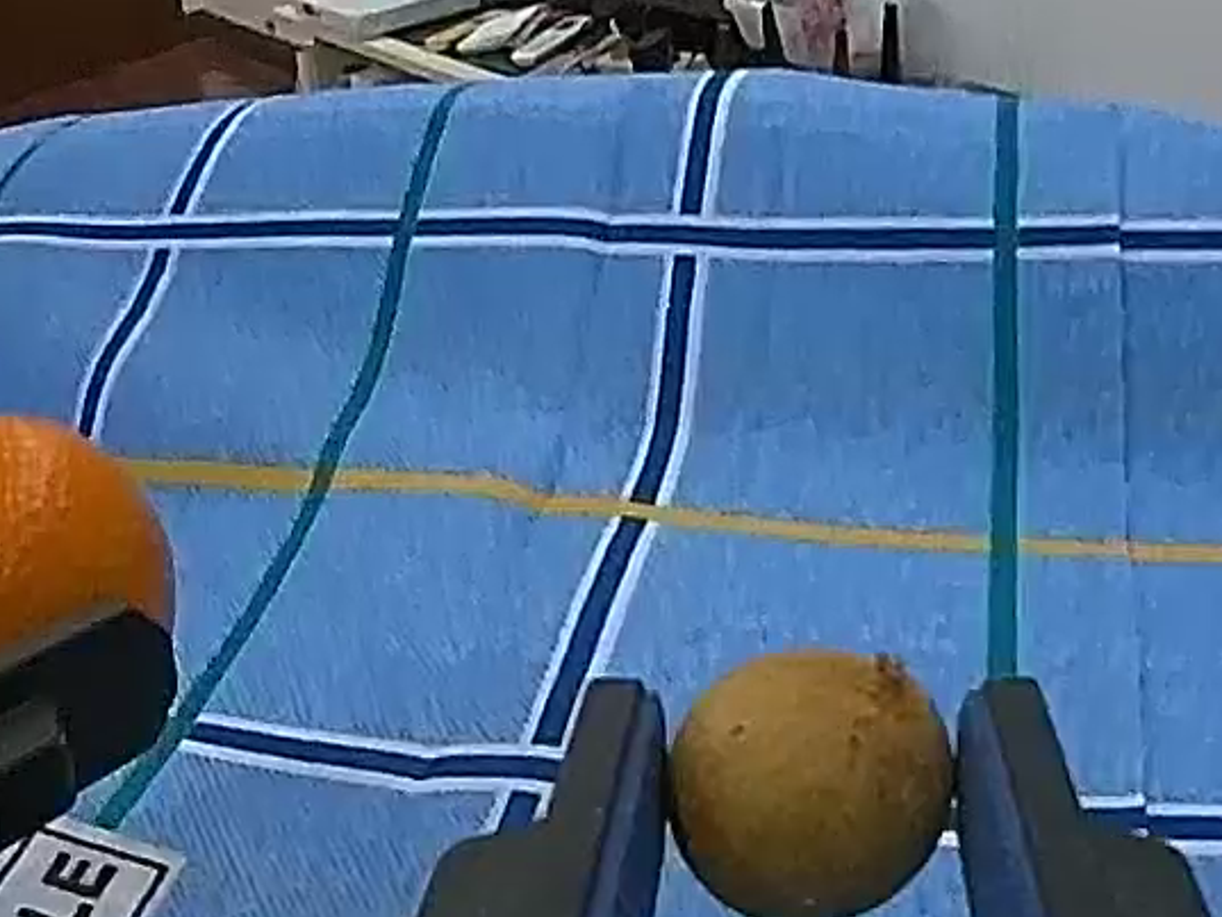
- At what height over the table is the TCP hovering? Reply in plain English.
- I'd estimate 3.0 inches.
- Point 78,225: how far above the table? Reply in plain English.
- It's 1.7 inches up.
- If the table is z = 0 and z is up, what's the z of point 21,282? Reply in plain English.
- It's 1.3 inches up.
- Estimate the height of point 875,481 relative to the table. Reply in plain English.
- It's 0.0 inches up.
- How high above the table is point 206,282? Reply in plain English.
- It's 1.2 inches up.
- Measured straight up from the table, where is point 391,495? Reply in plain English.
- Its height is 0.0 inches.
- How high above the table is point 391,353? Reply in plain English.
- Its height is 0.7 inches.
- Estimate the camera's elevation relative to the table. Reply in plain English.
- It's 6.6 inches up.
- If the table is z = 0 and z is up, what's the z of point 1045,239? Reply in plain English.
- Its height is 1.5 inches.
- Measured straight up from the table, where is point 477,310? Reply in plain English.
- It's 0.9 inches up.
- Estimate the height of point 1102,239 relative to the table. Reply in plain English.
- It's 1.5 inches up.
